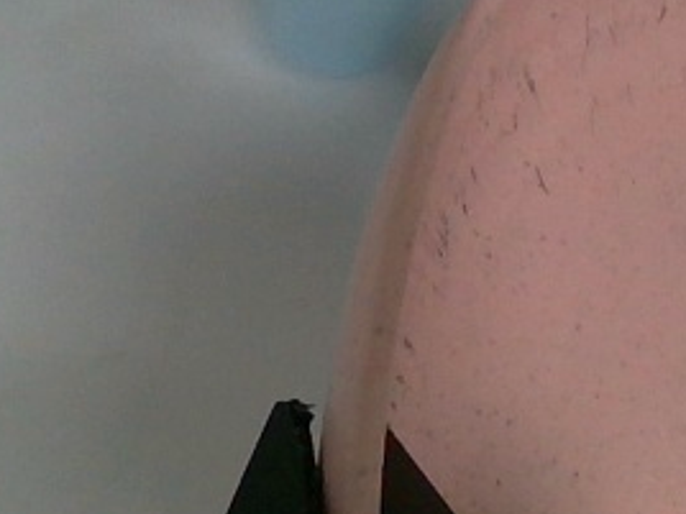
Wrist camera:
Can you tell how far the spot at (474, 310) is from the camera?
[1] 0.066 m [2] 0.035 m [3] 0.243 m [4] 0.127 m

4

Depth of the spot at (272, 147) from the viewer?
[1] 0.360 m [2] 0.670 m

1

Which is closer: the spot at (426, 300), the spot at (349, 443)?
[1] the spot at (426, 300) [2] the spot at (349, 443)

2

